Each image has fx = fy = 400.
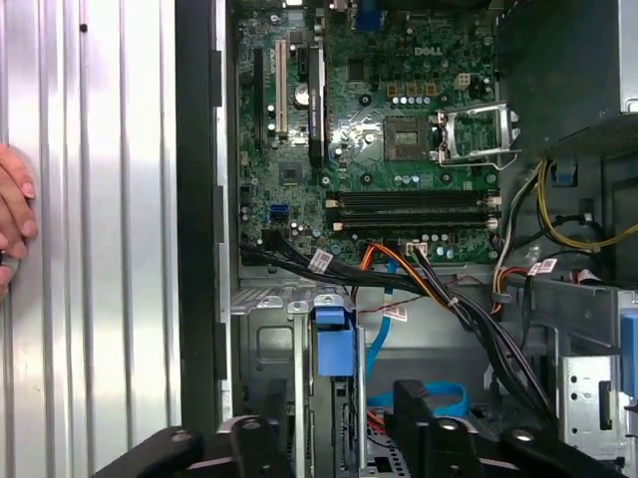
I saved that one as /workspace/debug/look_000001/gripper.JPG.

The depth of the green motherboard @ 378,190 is 0.375 m.
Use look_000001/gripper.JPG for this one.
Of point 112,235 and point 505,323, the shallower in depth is point 505,323.
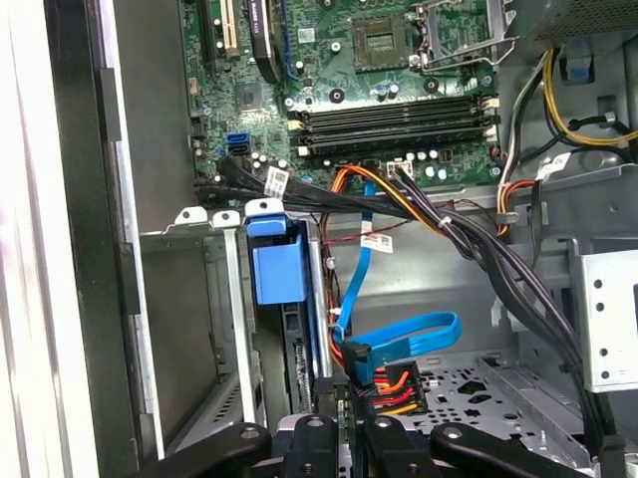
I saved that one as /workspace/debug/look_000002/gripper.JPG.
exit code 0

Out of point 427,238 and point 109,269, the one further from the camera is point 427,238.
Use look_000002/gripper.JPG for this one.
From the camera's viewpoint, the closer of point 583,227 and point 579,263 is point 579,263.
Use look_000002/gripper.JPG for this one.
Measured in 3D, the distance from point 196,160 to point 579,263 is 0.272 m.
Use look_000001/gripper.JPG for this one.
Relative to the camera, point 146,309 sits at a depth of 0.391 m.
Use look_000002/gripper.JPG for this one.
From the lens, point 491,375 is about 0.294 m away.
